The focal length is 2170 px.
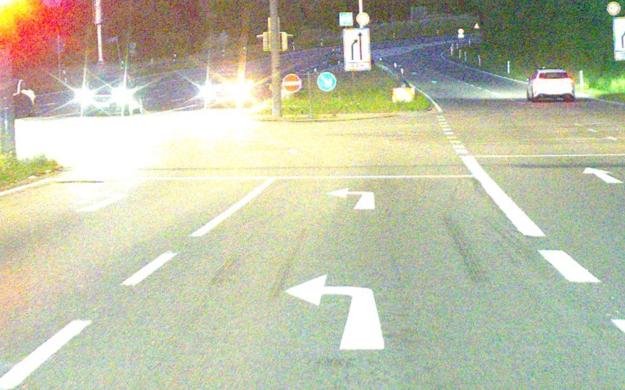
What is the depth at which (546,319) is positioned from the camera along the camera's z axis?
1455 centimetres

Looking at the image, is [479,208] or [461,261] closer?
[461,261]

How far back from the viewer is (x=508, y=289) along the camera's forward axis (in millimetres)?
16590

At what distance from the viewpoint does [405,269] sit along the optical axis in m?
18.3

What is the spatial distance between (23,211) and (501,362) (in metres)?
16.2

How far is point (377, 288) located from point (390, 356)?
4.22 metres

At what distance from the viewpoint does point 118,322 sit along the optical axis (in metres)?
14.3

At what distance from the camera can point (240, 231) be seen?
23.3 m

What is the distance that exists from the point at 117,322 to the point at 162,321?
0.33 m

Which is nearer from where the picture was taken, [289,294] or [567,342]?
[567,342]

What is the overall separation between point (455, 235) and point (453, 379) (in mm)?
10976

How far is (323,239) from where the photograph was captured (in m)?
22.0

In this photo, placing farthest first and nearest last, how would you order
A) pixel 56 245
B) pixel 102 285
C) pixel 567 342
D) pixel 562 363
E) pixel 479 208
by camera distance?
pixel 479 208, pixel 56 245, pixel 102 285, pixel 567 342, pixel 562 363

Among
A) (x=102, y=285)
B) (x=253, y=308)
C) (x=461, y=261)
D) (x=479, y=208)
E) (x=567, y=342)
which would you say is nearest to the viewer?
(x=567, y=342)

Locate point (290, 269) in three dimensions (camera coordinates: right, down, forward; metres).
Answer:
(-0.19, 0.63, 18.37)

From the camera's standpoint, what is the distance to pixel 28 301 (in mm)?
15702

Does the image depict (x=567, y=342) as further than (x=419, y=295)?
No

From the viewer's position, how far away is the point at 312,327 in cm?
1395

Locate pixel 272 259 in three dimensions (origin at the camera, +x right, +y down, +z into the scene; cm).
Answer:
(-36, 58, 1951)

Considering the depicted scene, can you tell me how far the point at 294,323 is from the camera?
14288mm

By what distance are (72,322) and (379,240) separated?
8.05 metres

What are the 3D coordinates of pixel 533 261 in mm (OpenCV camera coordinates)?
(1936, 583, 19005)

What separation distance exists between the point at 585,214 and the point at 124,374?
14.7m
